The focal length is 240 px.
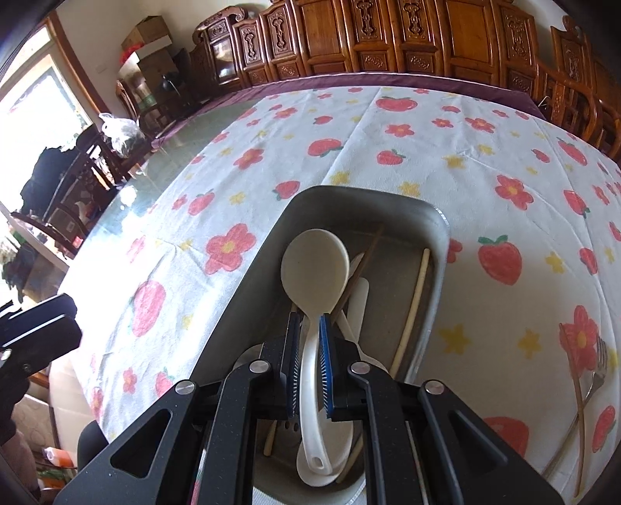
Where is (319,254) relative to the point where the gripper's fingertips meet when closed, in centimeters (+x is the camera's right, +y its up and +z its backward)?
(0.7, 4.2, -4.7)

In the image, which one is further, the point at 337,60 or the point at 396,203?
the point at 337,60

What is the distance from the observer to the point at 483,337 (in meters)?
0.14

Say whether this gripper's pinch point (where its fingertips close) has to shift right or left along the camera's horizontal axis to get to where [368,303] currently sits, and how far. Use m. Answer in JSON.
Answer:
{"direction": "right", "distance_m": 0.045}

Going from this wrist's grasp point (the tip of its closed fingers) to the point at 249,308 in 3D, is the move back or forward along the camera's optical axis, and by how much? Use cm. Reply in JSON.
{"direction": "forward", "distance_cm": 4.0}

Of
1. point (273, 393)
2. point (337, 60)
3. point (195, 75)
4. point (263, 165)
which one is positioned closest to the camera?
point (273, 393)

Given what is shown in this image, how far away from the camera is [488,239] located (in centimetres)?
17.7

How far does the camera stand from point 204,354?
0.14 meters

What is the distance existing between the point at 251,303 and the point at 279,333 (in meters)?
0.04

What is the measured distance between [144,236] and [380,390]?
41.7 cm

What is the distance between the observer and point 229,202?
1.003ft

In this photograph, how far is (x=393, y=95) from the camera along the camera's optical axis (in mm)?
378

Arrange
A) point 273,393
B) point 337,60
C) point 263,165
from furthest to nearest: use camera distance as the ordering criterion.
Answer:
point 337,60 > point 263,165 > point 273,393

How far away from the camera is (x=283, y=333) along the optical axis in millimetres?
187

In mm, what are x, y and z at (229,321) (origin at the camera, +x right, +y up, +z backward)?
(-54, -40, -152)

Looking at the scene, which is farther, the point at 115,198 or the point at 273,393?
the point at 115,198

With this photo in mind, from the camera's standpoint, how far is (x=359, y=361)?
0.08 metres

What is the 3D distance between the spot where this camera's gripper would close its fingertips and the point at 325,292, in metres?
0.04

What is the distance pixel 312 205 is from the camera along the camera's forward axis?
0.20 metres

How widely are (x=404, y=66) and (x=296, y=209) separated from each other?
3.608 ft

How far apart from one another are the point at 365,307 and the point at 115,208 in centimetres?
68.7

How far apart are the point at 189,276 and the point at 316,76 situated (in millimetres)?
1168

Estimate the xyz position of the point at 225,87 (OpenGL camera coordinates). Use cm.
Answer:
(-57.1, 118.9, -123.7)

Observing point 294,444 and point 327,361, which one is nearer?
point 327,361

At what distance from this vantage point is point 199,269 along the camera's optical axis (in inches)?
10.01

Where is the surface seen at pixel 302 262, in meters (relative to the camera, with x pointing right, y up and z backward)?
(-0.005, 0.000, -0.181)

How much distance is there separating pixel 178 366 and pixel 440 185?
1.090 ft
